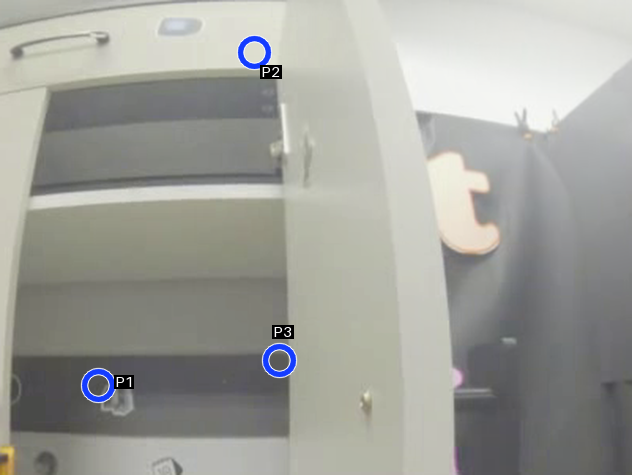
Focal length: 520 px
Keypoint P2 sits 502 millimeters from the camera.
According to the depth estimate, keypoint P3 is 651 millimeters from the camera.
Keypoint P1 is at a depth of 612 millimeters.
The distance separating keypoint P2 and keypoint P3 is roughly 436 millimeters.
